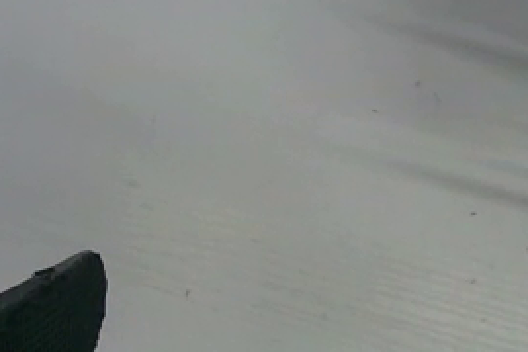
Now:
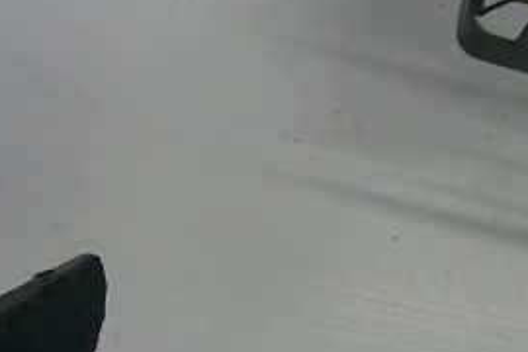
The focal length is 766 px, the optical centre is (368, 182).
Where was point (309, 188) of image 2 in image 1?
[388, 163]
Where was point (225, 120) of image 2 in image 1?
[305, 91]
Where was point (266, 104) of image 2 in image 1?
[347, 77]
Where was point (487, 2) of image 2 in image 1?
out of view
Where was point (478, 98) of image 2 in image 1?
out of view
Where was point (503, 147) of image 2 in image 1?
out of view
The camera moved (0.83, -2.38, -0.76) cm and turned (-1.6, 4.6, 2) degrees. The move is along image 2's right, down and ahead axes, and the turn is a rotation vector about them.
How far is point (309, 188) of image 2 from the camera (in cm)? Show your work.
In image 1: (388, 163)
Lens distortion: small
With the camera's turn undone = (388, 163) rotated by (1.6, -4.6, -2) degrees = (325, 142)
Parallax in y = 142 - 188 = -46 px
Pixels from centre = 142 - 182 = -40 px
Depth = (focal length * move down - pixels from centre * move ahead) / parallax = (766 * (-2.38) - (-40) * (-0.76)) / (-46) = (-1823.08 - 30.4) / (-46) = -1853.48 / (-46) = 40.3 cm
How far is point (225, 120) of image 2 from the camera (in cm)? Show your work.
In image 1: (305, 91)
Lens distortion: small
With the camera's turn undone = (305, 91) rotated by (1.6, -4.6, -2) degrees = (239, 72)
Parallax in y = 72 - 120 = -48 px
Pixels from centre = 72 - 182 = -110 px
Depth = (focal length * move down - pixels from centre * move ahead) / parallax = (766 * (-2.38) - (-110) * (-0.76)) / (-48) = (-1823.08 - 83.6) / (-48) = -1906.68 / (-48) = 39.7 cm
